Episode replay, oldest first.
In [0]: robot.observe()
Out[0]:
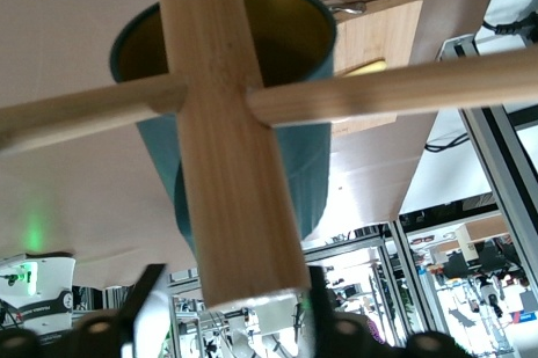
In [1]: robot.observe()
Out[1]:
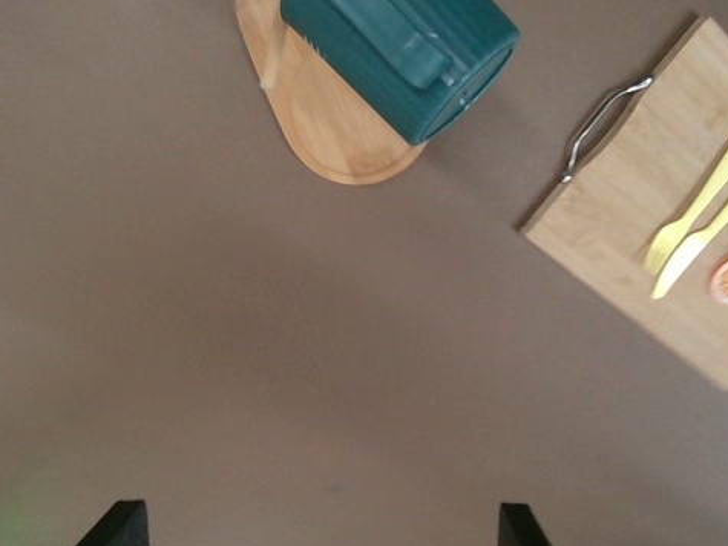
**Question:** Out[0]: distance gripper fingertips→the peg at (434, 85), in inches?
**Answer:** 4.6

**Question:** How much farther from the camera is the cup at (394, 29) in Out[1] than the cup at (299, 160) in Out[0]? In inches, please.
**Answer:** 4.1

